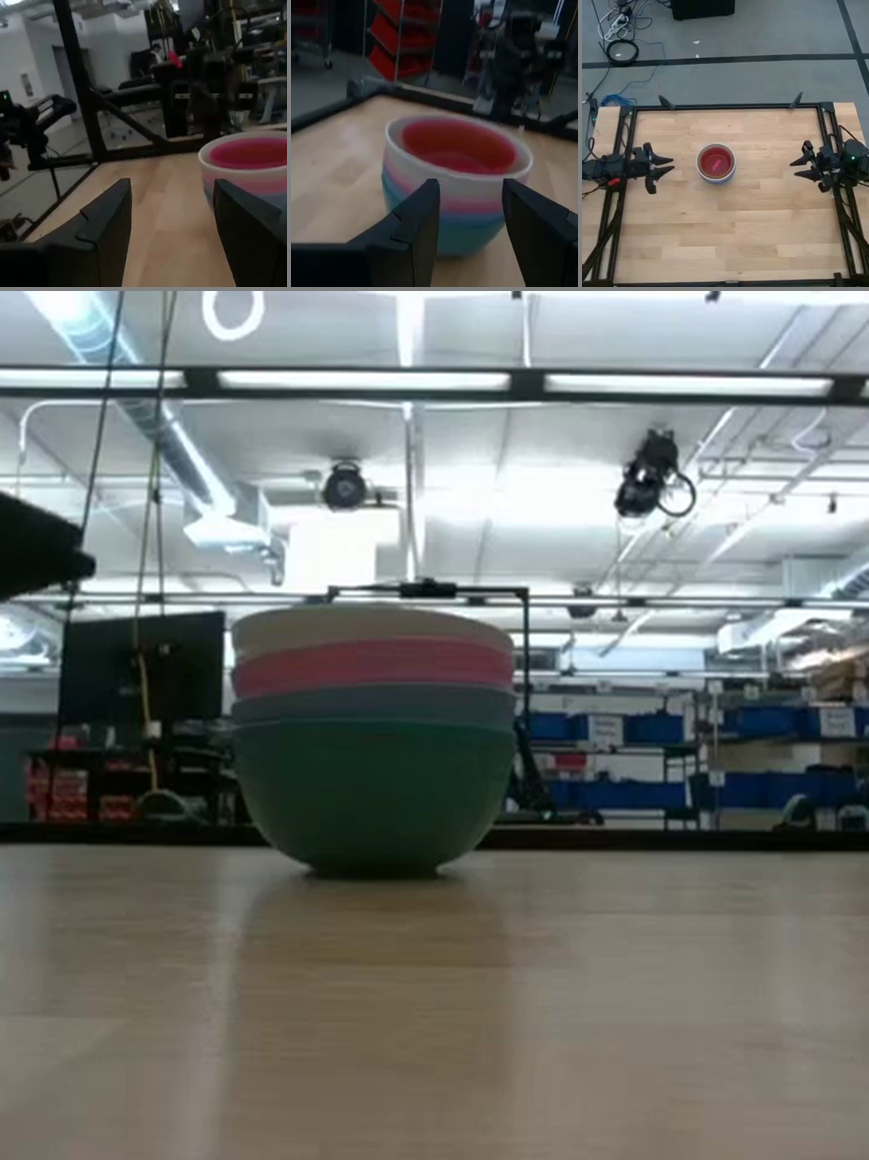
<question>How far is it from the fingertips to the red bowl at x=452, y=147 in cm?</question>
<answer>21.2 centimeters</answer>
